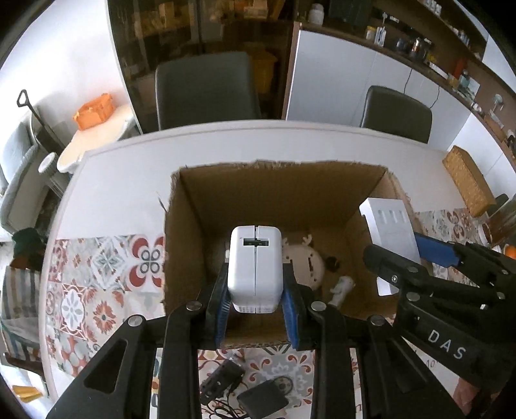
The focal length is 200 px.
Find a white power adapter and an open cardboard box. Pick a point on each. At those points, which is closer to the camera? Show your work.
White power adapter: pixel (255, 267), depth ≈ 9.9 cm
Open cardboard box: pixel (206, 199), depth ≈ 21.0 cm
Depths: 9.9 < 21.0
Answer: white power adapter
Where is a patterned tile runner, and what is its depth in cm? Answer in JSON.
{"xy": [103, 280], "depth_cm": 25.4}
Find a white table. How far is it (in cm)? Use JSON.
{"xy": [135, 180], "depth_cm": 36.0}
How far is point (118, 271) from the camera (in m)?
0.27
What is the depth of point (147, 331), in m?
0.06
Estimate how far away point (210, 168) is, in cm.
17.4
